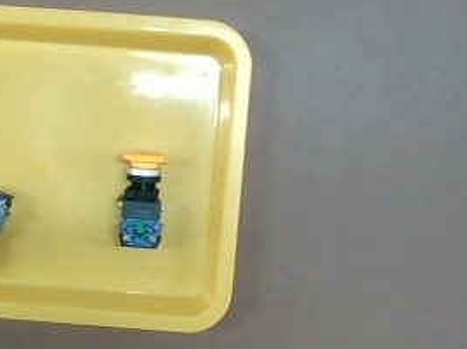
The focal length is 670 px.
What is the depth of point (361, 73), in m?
0.574
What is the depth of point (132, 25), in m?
0.550
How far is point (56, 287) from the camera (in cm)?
60.7
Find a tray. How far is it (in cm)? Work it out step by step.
Pixel: (23, 101)
Edge pixels: (33, 319), (55, 10)
Apparent size = sqrt((55 - 33)^2 + (319 - 10)^2) = 310 px
Actual size ≈ 26.2 cm
Depth = focal length * actual size / apparent size = 670 * 26.2 / 310 = 56.6 cm
